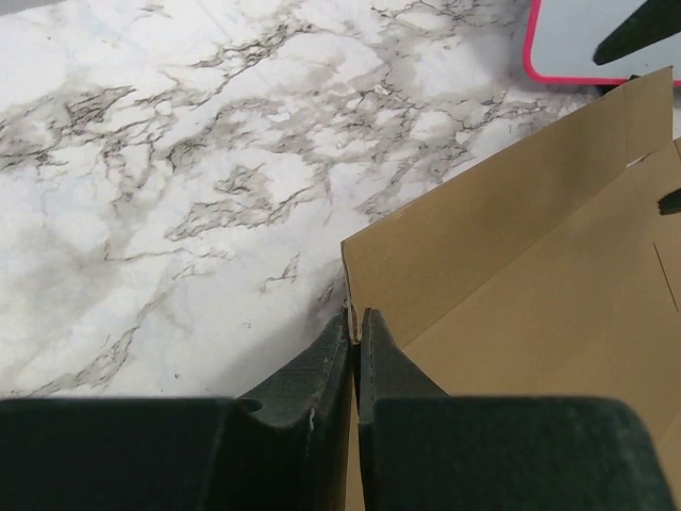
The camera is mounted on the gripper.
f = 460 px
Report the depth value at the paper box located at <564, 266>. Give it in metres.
Roughly 0.246 metres.
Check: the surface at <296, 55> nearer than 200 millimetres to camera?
Nope.
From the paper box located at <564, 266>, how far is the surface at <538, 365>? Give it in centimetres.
Straight line: 5.7 centimetres.
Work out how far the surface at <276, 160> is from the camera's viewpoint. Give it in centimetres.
30.4 centimetres or so.
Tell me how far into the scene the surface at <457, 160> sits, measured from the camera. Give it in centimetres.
Maybe 35.0 centimetres.
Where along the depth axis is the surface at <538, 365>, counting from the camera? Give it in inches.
About 9.3 inches.
